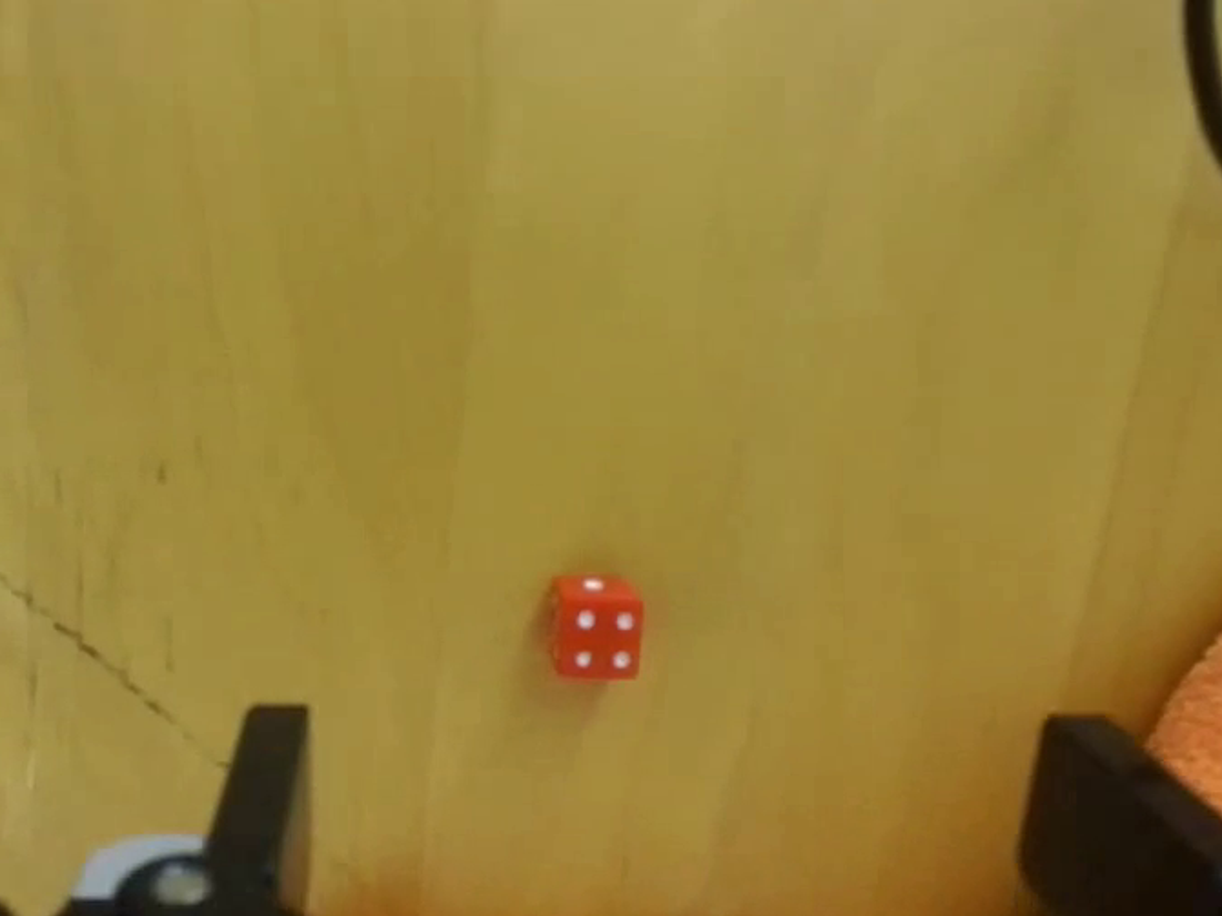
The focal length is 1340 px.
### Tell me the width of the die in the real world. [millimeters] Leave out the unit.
18

